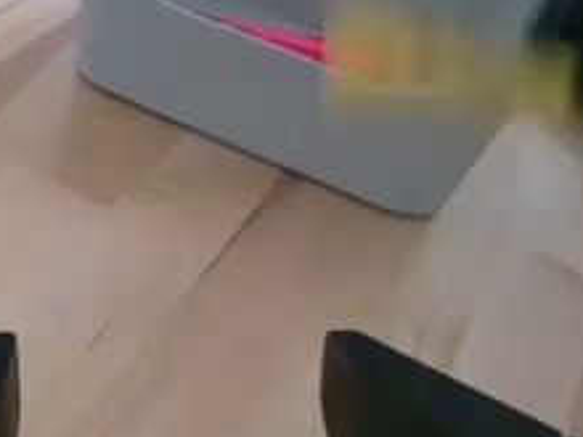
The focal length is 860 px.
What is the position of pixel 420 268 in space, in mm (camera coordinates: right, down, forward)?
(49, 20, 365)

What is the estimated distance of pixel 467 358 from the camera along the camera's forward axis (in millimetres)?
335

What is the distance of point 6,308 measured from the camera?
0.281 meters

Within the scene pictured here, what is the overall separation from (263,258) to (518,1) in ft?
0.626

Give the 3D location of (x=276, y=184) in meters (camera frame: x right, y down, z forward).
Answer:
(-0.008, -0.015, 0.378)

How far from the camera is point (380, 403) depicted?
0.299 ft

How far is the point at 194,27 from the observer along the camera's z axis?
0.349 m

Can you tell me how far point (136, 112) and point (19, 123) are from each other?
5.5 centimetres

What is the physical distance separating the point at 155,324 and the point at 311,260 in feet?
0.253

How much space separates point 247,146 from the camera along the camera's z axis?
0.380m

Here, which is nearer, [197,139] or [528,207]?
[197,139]

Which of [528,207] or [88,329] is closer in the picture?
[88,329]

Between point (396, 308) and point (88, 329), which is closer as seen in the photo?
point (88, 329)

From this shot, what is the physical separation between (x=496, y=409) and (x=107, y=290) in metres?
0.232

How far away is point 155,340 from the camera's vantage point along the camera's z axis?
0.292 metres

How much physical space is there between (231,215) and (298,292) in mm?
45

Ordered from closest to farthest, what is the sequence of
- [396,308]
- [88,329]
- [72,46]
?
1. [88,329]
2. [396,308]
3. [72,46]

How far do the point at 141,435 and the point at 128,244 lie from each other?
0.084 meters

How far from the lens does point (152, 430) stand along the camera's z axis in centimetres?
26.5

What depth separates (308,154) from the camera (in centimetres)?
37.4

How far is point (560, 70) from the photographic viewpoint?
0.664 ft

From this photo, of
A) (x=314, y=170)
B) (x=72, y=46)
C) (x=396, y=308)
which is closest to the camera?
(x=396, y=308)

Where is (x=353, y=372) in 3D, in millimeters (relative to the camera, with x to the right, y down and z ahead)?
(6, 17, 97)
